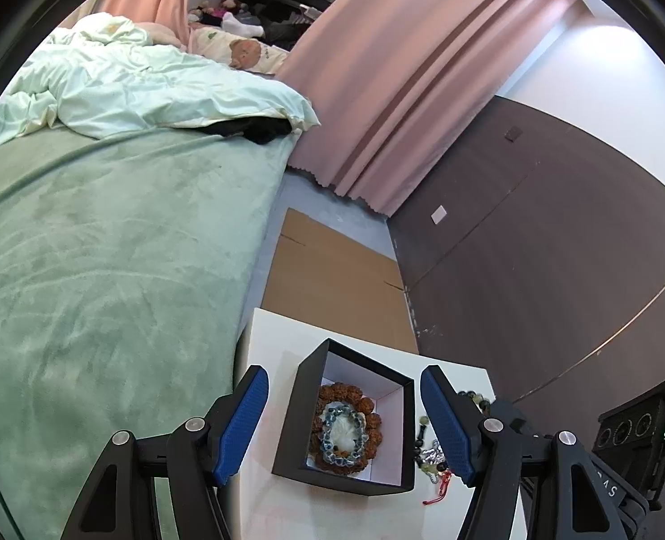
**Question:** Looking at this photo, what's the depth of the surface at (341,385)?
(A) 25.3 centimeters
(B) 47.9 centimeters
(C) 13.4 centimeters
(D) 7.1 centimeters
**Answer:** (A) 25.3 centimeters

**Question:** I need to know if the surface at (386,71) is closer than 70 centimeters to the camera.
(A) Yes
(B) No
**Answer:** (B) No

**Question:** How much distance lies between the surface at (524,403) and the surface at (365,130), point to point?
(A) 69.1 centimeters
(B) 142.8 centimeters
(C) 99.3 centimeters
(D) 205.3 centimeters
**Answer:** (B) 142.8 centimeters

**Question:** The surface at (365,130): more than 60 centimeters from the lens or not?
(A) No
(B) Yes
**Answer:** (B) Yes

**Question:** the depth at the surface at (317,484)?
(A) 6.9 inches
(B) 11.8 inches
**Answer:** (A) 6.9 inches

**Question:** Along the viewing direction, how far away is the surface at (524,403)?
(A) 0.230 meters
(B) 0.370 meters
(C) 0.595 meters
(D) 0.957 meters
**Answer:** (C) 0.595 meters

